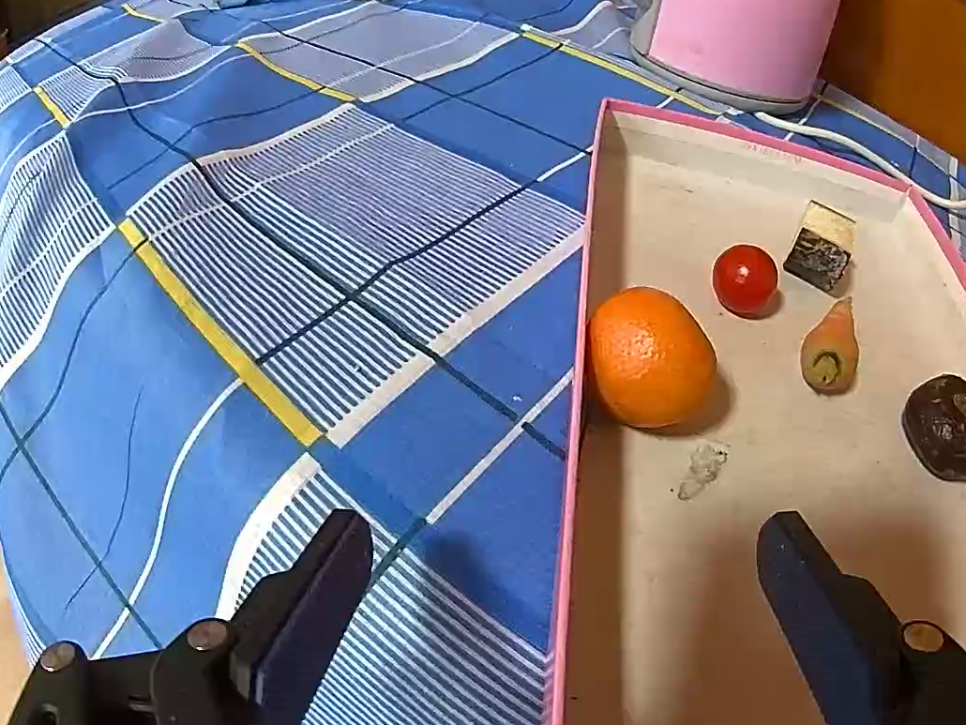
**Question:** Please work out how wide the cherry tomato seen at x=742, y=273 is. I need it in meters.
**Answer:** 0.025m

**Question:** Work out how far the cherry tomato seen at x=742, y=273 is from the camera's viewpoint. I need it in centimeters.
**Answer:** 20.4cm

